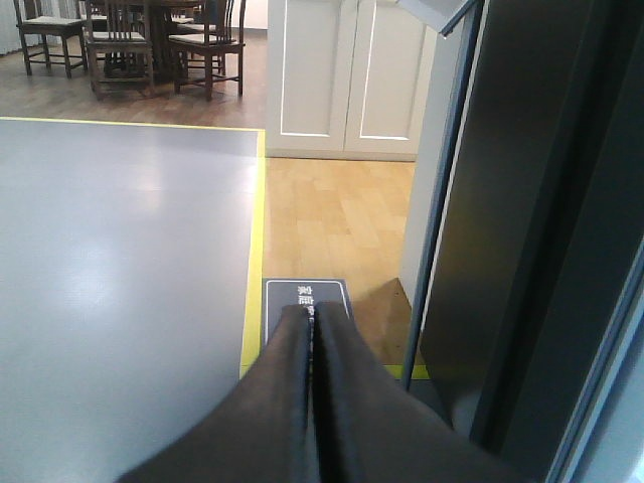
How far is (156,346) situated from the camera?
148.0cm

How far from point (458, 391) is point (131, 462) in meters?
0.771

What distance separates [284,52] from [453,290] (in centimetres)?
201.7

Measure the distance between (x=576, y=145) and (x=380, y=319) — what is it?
1.408 metres

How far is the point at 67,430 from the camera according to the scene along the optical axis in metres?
1.200

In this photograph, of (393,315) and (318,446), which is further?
(393,315)

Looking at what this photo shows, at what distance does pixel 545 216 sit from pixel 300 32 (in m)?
2.672

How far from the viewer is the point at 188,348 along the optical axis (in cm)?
147.9

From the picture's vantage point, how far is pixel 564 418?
340 millimetres

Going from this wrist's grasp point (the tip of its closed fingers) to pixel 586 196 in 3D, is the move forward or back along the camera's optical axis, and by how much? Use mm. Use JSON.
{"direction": "forward", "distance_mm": 176}

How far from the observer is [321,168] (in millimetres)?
2928

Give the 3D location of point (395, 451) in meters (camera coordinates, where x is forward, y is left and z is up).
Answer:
(0.063, -0.011, -0.029)

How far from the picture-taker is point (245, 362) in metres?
1.437

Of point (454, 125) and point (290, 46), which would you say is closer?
point (454, 125)

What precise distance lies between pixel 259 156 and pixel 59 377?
6.260ft

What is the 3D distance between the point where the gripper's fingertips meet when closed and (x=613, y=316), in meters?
0.260

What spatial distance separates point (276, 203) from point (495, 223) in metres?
1.537

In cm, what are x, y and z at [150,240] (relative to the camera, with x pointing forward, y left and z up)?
(204.5, 65.7, -8.1)

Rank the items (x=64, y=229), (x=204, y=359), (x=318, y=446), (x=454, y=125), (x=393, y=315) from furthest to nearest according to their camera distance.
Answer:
(x=64, y=229)
(x=393, y=315)
(x=204, y=359)
(x=454, y=125)
(x=318, y=446)

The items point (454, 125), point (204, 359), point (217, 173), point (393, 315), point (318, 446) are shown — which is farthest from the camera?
point (217, 173)

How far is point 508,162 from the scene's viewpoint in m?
0.955

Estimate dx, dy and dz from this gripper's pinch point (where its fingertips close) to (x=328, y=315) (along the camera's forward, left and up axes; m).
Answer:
(-0.010, -0.004, 0.009)

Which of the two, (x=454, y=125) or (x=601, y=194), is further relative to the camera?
(x=454, y=125)

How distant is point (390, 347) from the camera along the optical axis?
1536 millimetres

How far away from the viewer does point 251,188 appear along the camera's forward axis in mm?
2589

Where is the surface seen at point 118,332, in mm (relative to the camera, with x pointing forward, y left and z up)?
(1528, 587, -340)

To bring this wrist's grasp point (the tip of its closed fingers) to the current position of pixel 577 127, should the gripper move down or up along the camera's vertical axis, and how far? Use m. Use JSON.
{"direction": "up", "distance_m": 0.086}
